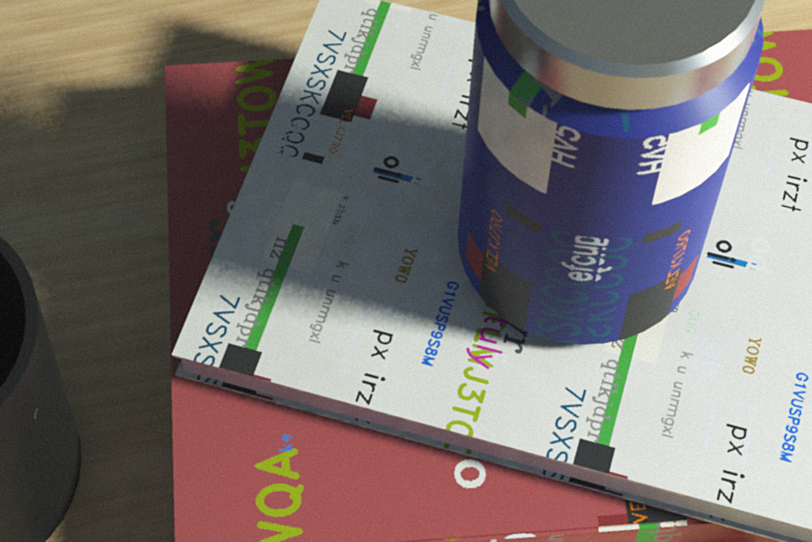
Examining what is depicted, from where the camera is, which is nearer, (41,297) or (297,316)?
(297,316)

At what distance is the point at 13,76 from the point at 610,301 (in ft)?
0.72

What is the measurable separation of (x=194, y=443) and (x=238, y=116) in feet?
0.35

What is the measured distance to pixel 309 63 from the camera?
0.52 meters

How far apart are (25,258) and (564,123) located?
0.666 feet

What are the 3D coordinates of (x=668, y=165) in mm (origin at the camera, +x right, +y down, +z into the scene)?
(59, -24, 399)

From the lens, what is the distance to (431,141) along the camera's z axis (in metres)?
0.51

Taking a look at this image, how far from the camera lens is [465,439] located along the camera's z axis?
0.46 metres

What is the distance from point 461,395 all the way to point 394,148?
81mm

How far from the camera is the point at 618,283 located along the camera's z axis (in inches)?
17.33

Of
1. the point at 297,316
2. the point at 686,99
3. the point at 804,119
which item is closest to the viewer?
the point at 686,99

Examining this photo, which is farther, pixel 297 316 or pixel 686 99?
pixel 297 316

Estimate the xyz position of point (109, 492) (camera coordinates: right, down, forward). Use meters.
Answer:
(-0.081, 0.061, 0.487)

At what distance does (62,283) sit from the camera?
1.711 ft

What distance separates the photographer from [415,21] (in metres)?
0.53

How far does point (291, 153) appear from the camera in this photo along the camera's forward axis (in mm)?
503

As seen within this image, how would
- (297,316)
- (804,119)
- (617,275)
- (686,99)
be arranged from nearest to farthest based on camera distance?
(686,99) → (617,275) → (297,316) → (804,119)

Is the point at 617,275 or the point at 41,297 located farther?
the point at 41,297

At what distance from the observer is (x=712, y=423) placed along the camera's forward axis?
1.513 feet

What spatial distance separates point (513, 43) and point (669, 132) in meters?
0.04

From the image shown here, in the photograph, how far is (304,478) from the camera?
1.520ft

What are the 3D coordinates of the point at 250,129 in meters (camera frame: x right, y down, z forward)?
(-0.046, -0.041, 0.522)
